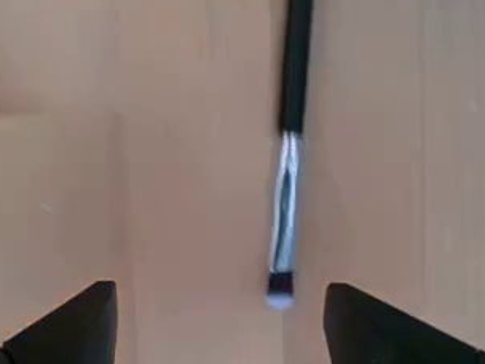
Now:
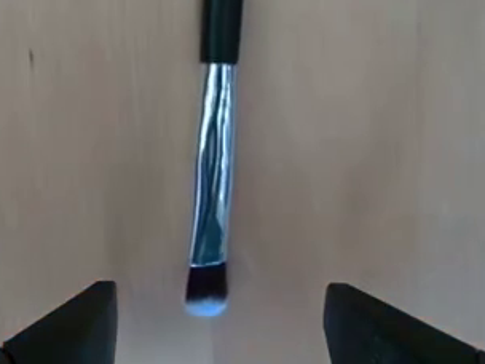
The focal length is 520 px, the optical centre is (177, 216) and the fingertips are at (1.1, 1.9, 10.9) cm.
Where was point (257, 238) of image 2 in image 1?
[316, 253]
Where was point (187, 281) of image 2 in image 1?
[268, 282]
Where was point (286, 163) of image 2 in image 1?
[335, 201]
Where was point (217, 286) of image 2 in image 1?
[287, 287]
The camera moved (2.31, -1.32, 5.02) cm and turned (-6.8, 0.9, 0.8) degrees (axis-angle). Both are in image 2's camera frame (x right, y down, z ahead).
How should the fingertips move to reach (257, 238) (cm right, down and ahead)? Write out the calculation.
Match in image 1: (316, 253)
Lens distortion: small
Without the rotation = (316, 253) rotated by (6.8, -0.9, -0.8) degrees = (307, 189)
Shift in x = 307 - 257 = 50 px
Pixels from centre = 307 - 177 = 130 px
Depth = (focal length × move right - pixels from centre × move ahead) / shift = (520 × 2.31 - 130 × 5.02) / 50 = (1201.2 - 652.6) / 50 = 548.6 / 50 = 11.0 cm
Right of the camera = (x - centre x) × depth / focal length = (257 - 177) × 11.0 / 520 = 1.7 cm
Down from the camera = (y - centre y) × depth / focal length = (238 - 216) × 11.0 / 520 = 0.5 cm
Offset = (right, down, depth) - fingertips = (1.7, 0.5, 11.0) - (1.1, 1.9, 10.9) = (0.6, -1.4, 0.1) cm
If I closed now, would that point be between the fingertips? maybe
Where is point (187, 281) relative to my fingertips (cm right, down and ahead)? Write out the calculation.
Match in image 1: (268, 282)
Lens distortion: small
Without the rotation = (268, 282) rotated by (6.8, -0.9, -0.8) degrees = (259, 219)
Shift in x = 259 - 187 = 72 px
Pixels from centre = 259 - 177 = 82 px
Depth = (focal length × move right - pixels from centre × move ahead) / shift = (520 × 2.31 - 82 × 5.02) / 72 = (1201.2 - 411.64) / 72 = 789.56 / 72 = 11.0 cm
Right of the camera = (x - centre x) × depth / focal length = (187 - 177) × 11.0 / 520 = 0.2 cm
Down from the camera = (y - centre y) × depth / focal length = (281 - 216) × 11.0 / 520 = 1.4 cm
Offset = (right, down, depth) - fingertips = (0.2, 1.4, 11.0) - (1.1, 1.9, 10.9) = (-0.9, -0.5, 0.1) cm
If I closed now, would that point be between the fingertips? yes
